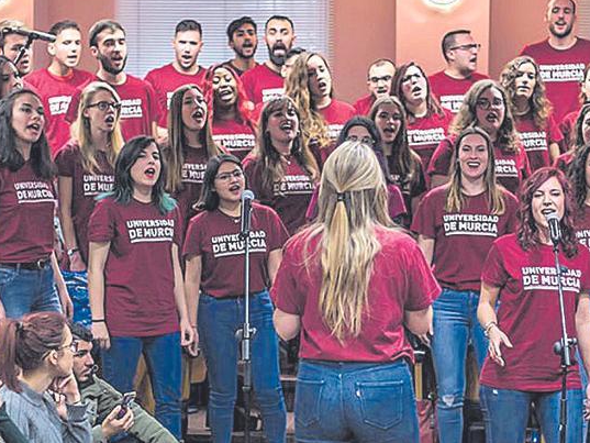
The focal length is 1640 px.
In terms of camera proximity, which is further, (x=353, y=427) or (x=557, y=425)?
(x=557, y=425)

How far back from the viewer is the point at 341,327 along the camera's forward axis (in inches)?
195

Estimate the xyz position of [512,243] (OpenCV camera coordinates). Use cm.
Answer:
(81, 8, 609)

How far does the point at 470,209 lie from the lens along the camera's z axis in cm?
683

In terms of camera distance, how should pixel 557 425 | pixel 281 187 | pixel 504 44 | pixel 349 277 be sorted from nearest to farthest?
pixel 349 277
pixel 557 425
pixel 281 187
pixel 504 44

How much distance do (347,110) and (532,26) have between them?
368 cm

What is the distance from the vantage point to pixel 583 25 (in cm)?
1166

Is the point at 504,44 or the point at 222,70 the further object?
the point at 504,44

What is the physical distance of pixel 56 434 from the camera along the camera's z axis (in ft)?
18.6

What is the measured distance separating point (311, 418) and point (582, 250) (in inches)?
62.6

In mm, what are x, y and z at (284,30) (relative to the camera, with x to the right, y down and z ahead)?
(-62, -1095, 9424)

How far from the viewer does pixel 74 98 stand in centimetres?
839

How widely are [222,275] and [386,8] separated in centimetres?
529

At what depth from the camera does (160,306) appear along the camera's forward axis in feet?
22.8

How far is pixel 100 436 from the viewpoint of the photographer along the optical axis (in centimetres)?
617

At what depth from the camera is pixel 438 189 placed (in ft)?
22.6

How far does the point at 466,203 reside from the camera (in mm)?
6832

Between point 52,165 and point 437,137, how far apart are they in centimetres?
203

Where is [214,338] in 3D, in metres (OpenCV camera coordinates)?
(-0.34, 0.50, 6.99)

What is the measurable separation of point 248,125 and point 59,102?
101 cm

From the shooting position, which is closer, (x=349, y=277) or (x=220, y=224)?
(x=349, y=277)

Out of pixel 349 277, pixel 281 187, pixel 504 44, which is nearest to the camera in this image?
pixel 349 277

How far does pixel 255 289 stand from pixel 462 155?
1038 millimetres
